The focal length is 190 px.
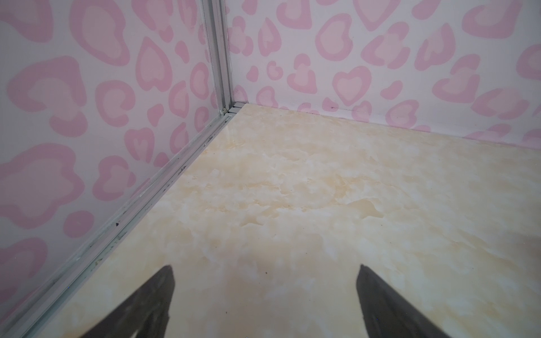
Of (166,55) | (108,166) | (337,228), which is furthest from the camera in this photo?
(166,55)

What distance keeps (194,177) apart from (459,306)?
1.046ft

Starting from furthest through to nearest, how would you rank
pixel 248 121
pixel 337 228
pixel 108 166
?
pixel 248 121 > pixel 108 166 > pixel 337 228

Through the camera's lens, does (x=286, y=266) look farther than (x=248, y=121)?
No

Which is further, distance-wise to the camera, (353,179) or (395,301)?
(353,179)

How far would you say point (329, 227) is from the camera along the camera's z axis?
0.740 ft

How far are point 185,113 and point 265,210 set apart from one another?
274 mm

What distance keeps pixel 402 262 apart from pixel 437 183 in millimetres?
151

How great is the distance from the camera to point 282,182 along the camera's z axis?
0.906 ft

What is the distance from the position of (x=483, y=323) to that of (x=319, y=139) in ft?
0.89

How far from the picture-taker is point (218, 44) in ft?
1.36

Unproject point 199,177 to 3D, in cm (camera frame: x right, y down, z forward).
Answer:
(-9.8, 1.2, 28.6)

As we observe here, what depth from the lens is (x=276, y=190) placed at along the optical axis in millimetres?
266

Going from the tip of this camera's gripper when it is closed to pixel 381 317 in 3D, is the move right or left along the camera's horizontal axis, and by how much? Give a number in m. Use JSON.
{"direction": "right", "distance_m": 0.048}

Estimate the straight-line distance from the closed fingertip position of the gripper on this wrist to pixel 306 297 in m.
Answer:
0.11

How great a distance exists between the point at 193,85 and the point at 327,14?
28.7cm

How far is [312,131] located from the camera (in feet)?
1.22

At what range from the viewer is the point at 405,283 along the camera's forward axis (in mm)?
182

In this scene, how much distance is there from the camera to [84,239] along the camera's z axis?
0.848 feet

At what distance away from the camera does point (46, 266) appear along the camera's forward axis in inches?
8.82

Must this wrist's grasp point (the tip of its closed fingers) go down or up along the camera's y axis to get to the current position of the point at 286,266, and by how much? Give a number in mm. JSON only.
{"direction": "down", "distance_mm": 43}

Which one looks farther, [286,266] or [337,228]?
[337,228]

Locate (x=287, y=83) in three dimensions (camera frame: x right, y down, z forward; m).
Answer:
(0.056, -0.185, 0.440)

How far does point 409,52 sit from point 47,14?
50.0cm

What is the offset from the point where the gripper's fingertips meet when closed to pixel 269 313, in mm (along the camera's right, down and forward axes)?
(6, 68, 72)

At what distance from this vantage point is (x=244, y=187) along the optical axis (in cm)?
27.1

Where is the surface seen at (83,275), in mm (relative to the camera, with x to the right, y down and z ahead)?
(-211, 117, 221)
